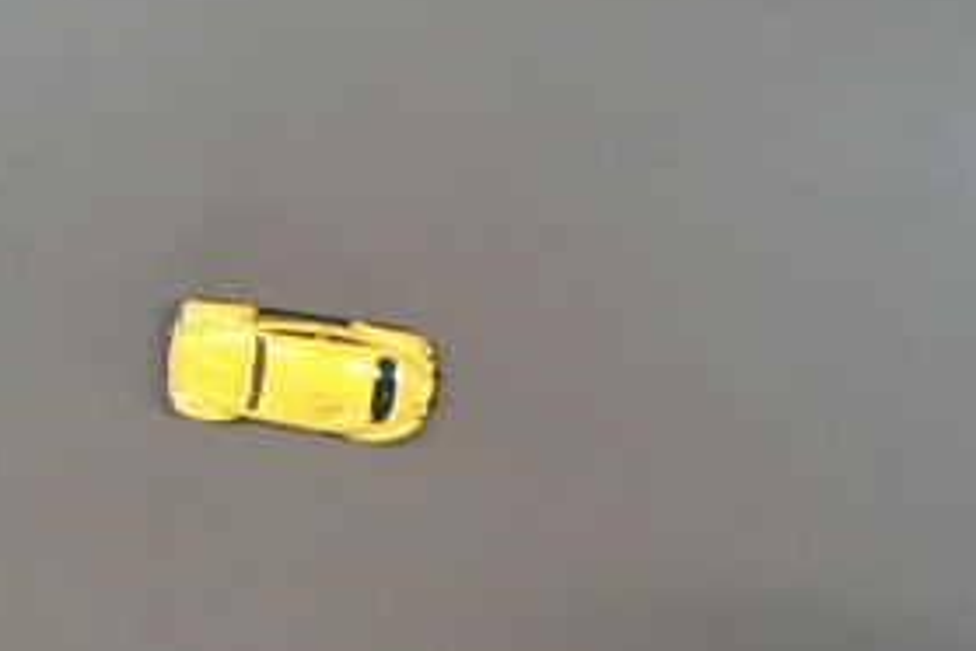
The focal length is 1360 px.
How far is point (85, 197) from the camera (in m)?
0.544
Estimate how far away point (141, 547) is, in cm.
57.5
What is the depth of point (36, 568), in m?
0.578
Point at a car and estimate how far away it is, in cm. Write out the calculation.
Pixel: (299, 372)
Endpoints: (165, 354), (435, 390)
Apparent size = √((435 - 165)² + (390 - 354)²) = 272 px
True size ≈ 10.8 cm
Depth = focal length × true size / apparent size = 1360 × 10.8 / 272 = 54.0 cm
